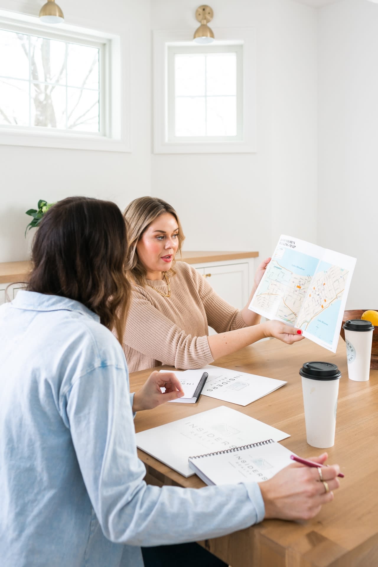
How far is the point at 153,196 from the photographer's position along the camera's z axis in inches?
151

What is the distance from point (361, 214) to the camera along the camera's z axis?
3.66 meters

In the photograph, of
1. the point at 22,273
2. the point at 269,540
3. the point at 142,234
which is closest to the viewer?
the point at 269,540

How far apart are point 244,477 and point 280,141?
3160mm

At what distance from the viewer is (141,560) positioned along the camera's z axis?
35.8 inches

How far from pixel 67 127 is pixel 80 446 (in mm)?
3083

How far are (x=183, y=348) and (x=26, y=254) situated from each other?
1922 mm

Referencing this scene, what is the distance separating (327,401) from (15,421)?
593mm

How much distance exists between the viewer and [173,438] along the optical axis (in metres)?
1.07

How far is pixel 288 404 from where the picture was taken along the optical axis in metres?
1.26

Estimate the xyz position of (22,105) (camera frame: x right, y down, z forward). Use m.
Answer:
(-1.05, -1.12, 3.25)

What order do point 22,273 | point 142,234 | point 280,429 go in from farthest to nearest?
point 22,273 > point 142,234 > point 280,429

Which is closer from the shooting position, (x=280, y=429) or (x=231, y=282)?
(x=280, y=429)

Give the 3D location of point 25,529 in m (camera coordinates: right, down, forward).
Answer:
(-0.25, 0.37, 0.78)

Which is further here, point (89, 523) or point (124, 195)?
point (124, 195)

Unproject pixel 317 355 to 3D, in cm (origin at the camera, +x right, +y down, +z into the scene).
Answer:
(43, 24, 172)

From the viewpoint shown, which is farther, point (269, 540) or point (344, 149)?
point (344, 149)

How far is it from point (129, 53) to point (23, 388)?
3.23m

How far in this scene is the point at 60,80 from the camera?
339 centimetres

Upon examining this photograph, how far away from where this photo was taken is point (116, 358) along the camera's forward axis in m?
0.78

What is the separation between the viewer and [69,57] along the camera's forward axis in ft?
11.2

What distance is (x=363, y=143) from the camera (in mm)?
3600

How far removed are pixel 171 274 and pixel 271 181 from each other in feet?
6.00
